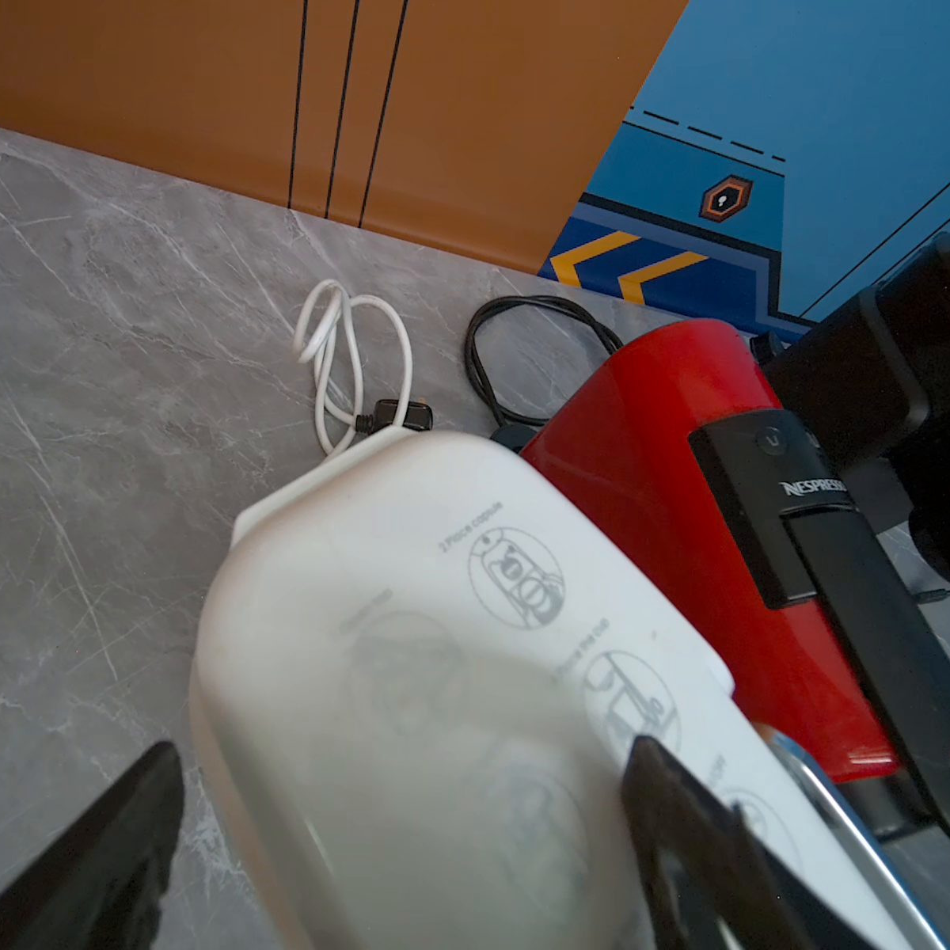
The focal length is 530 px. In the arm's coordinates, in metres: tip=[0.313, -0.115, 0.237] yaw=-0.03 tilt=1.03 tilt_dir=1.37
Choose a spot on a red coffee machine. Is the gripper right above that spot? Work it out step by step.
Red coffee machine: at (673, 450)
Spot straight below the gripper: (406, 767)
Gap right in the picture ~ 0.138 m
Gap up in the picture ~ 0.121 m
Picture right, in the arm's axes = (cos(yaw), sin(yaw)) = (cos(-0.03), sin(-0.03)) = (1.000, -0.030)
Picture up, in the arm's axes = (-sin(yaw), cos(yaw)) = (0.030, 1.000)
Move = gap right * picture right + gap up * picture up = 0.138 * (1.000, -0.030) + 0.121 * (0.030, 1.000) = (0.142, 0.117) m
New position = tip + move = (0.313, -0.115) + (0.142, 0.117) = (0.455, 0.002) m
Length of the move = sqrt(0.142**2 + 0.117**2) = 0.184 m
Lined up (within 0.02 m)? 0.184 >= 0.02, so no
